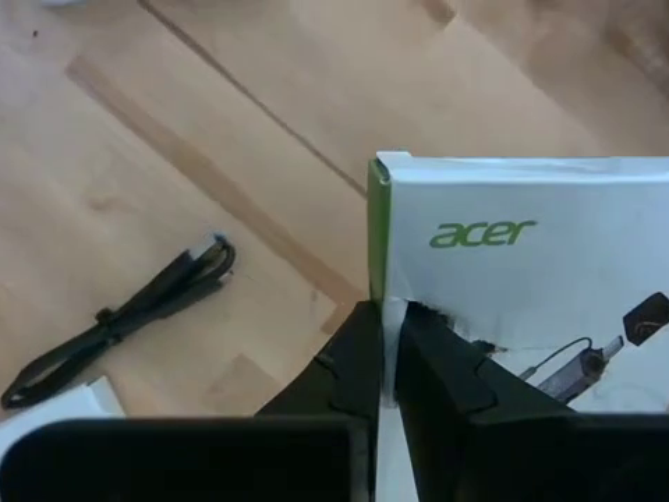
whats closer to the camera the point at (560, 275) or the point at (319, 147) point at (560, 275)
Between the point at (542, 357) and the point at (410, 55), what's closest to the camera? point at (542, 357)
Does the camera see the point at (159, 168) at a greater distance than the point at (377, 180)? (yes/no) yes
